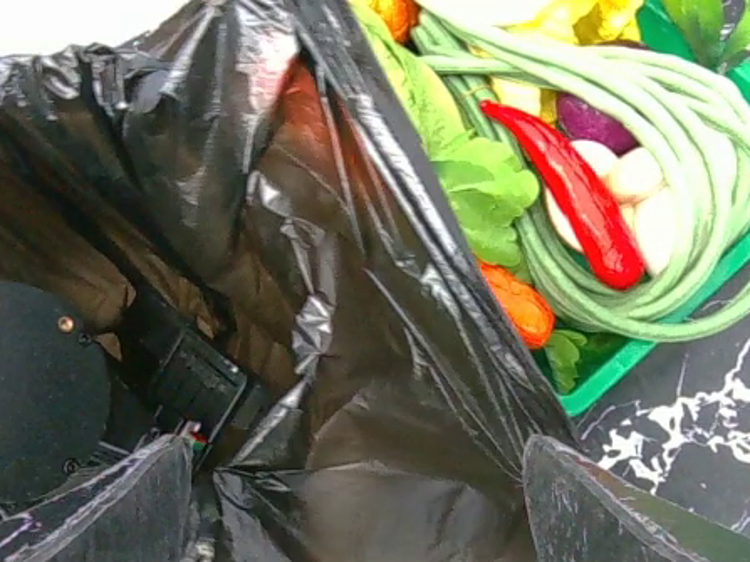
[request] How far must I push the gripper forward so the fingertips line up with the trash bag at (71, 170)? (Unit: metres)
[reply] 0.111 metres
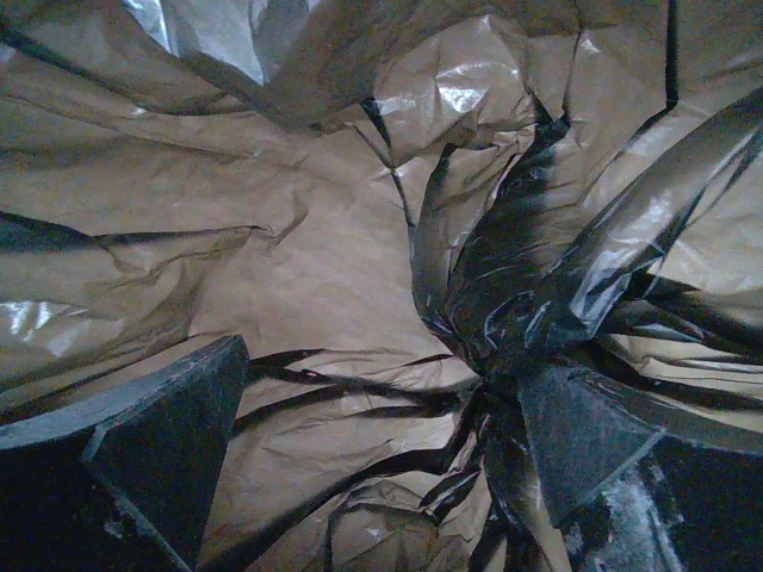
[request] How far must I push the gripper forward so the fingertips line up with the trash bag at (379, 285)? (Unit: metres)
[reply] 0.066 metres
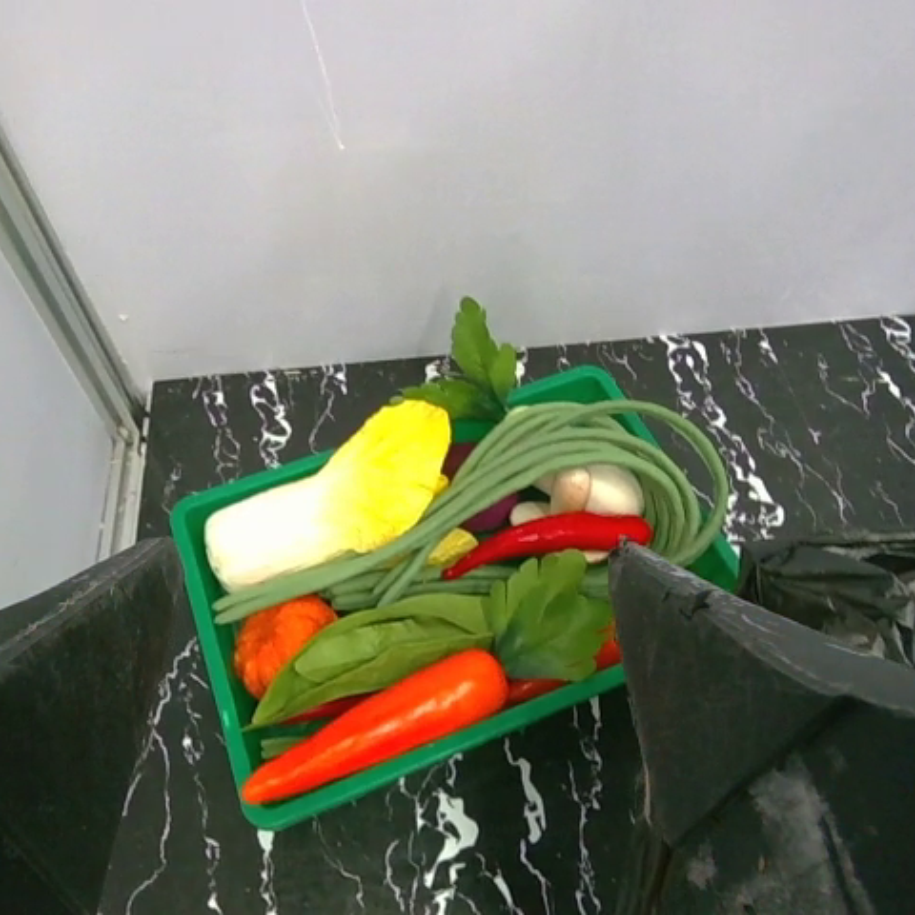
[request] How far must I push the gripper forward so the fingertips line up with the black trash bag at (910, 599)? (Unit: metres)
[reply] 0.052 metres
